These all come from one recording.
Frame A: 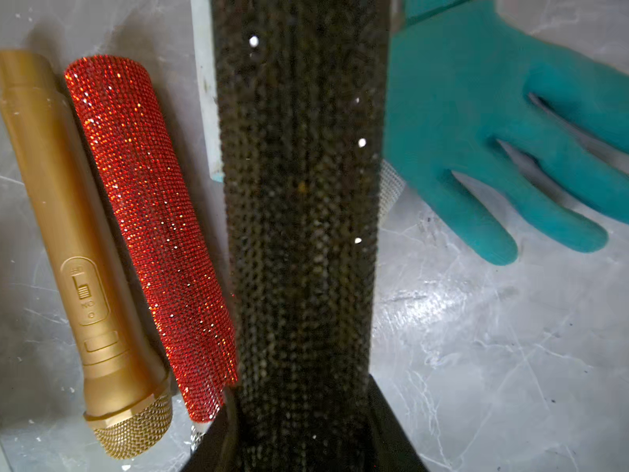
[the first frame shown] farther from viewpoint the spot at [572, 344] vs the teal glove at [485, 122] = The spot at [572, 344].
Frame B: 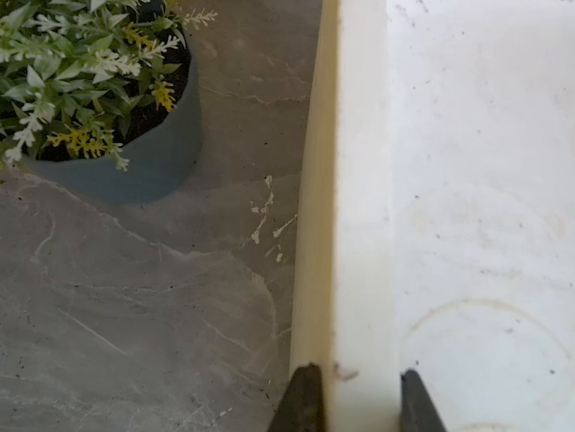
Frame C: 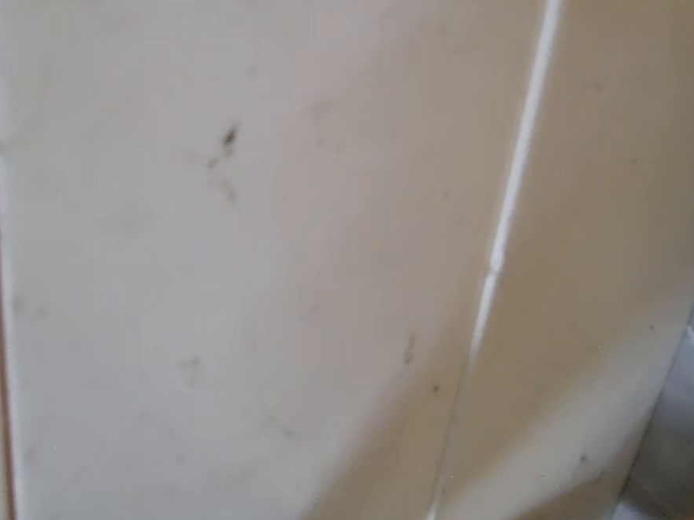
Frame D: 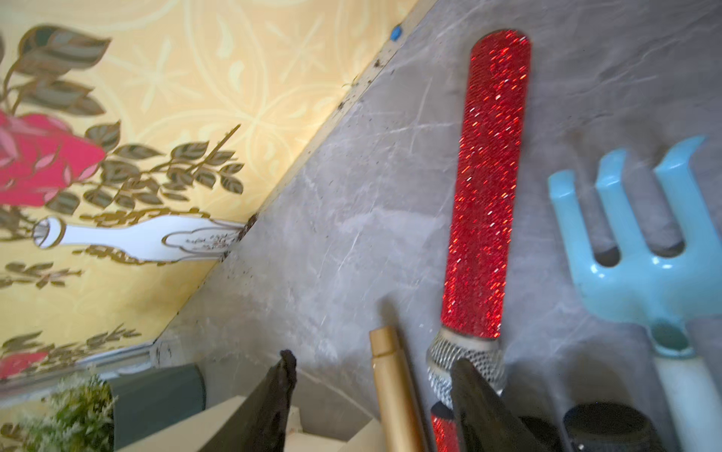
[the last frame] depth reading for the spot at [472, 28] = 8 inches.
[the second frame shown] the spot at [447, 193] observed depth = 5 inches.
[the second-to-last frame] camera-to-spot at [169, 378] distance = 3 inches.
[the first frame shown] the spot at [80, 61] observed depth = 5 inches.
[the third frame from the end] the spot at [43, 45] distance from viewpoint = 8 inches.
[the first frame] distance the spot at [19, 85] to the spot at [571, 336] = 13 inches.
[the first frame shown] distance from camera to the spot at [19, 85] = 6 inches.
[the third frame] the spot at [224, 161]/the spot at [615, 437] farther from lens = The spot at [615, 437].
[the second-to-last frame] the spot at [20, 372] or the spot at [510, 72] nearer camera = The spot at [20, 372].
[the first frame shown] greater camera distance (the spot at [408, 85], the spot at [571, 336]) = The spot at [571, 336].
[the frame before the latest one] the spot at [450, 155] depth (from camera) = 3 inches.
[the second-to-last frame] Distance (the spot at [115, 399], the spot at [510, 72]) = 3 inches.
